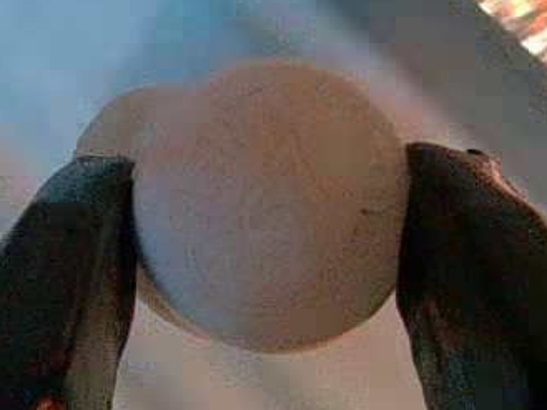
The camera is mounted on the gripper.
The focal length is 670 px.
Query: Determine whether the pale egg is wider than 10 millimetres. Return a boolean.
Result: True
Query: Give the depth of the pale egg relative to the camera. Write numbers in words.
Result: Eighty-four millimetres.
